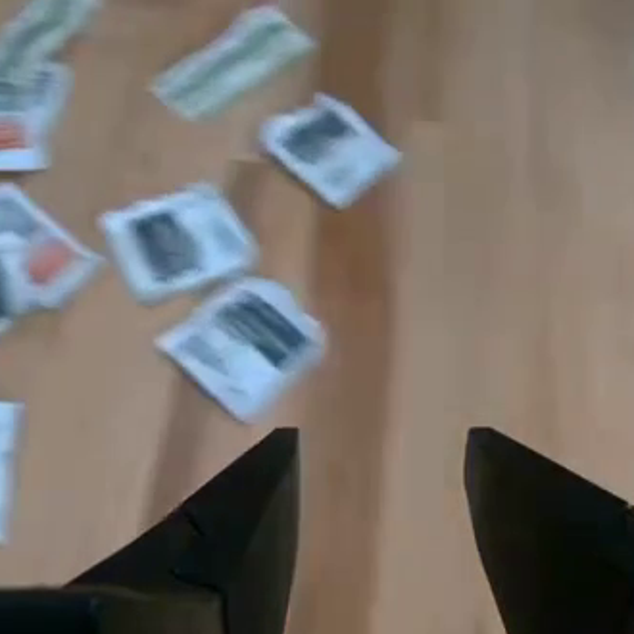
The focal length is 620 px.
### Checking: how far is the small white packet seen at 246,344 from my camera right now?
The small white packet seen at 246,344 sits about 259 millimeters away.

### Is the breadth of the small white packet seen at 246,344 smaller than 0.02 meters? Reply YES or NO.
NO

